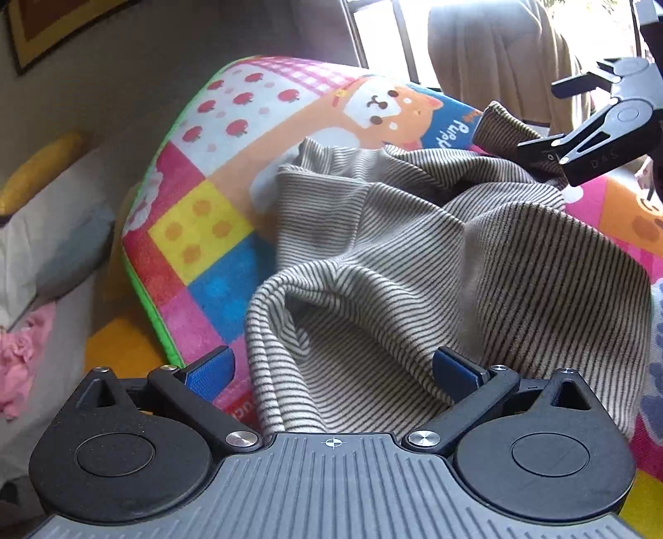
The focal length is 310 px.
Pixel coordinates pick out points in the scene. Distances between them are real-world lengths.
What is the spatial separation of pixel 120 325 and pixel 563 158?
1.502 ft

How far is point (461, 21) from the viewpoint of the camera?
0.656m

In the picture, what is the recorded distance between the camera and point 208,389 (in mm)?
111

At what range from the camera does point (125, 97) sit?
820mm

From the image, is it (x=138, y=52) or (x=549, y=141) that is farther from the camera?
(x=138, y=52)

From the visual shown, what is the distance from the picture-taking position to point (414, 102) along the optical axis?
0.385 meters

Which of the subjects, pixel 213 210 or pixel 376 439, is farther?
pixel 213 210

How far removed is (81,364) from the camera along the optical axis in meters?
0.413

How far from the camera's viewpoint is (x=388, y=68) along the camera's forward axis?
2294 millimetres

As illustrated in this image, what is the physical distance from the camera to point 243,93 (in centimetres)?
39.5

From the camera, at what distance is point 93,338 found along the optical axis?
1.034 feet

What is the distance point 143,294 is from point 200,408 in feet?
0.918

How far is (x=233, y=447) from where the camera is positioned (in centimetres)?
5.9

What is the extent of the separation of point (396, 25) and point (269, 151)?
2.382 metres

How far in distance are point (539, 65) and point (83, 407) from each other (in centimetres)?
115.2

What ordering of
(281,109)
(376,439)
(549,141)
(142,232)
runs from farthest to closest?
(281,109)
(142,232)
(549,141)
(376,439)

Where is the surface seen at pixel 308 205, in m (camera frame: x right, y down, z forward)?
(-0.020, -0.064, 0.289)

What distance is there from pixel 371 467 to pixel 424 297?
0.147 meters

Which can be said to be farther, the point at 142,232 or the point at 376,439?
the point at 142,232

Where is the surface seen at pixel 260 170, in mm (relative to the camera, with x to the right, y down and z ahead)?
(-82, -121, 343)

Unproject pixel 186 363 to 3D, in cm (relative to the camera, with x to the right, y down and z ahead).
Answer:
(-12.1, 7.5, 23.5)

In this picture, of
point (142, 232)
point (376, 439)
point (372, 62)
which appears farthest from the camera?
point (372, 62)

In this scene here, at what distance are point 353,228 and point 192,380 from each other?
19.0 centimetres
